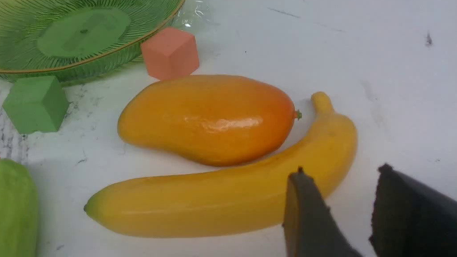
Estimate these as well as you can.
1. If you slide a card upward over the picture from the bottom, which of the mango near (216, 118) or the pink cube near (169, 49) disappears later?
The pink cube
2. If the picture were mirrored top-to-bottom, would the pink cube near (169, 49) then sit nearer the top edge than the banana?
No
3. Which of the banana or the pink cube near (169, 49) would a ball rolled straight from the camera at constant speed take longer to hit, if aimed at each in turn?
The pink cube
